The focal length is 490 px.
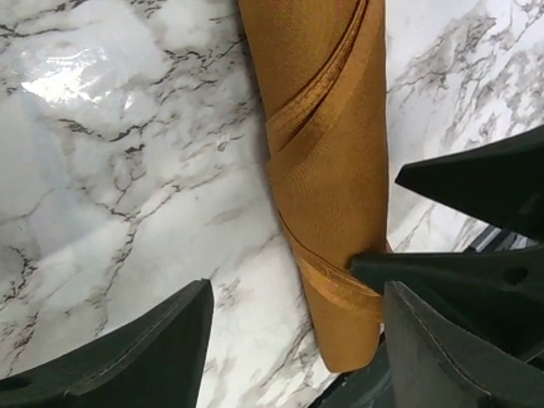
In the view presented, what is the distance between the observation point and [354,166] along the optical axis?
202mm

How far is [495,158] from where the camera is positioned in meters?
0.23

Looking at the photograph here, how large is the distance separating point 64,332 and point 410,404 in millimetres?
125

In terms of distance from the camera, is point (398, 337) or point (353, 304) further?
point (353, 304)

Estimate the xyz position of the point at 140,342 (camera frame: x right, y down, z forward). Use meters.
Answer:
(-0.025, 0.027, 0.097)

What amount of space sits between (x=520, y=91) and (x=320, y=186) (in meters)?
0.29

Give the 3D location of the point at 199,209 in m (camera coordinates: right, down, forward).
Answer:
(-0.029, 0.002, 0.199)

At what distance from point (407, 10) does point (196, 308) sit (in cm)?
19.3

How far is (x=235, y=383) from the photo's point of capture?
26.0 cm

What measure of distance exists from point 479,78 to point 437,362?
30.2 centimetres

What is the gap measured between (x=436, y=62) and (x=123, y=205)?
20.4cm

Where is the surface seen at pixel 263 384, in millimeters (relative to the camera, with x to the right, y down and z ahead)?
(-5, 104, 280)

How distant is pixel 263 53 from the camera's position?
0.574ft

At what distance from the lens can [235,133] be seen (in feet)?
0.65

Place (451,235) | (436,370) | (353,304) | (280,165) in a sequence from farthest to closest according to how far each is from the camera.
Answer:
(451,235) → (353,304) → (280,165) → (436,370)

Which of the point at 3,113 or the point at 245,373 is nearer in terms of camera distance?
the point at 3,113

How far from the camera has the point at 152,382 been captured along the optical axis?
0.319 feet

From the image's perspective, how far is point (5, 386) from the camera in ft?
0.25

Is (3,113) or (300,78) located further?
(300,78)

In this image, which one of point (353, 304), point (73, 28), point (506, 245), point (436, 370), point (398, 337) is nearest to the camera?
point (436, 370)

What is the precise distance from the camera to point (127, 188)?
173 mm

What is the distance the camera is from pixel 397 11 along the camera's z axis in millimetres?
244
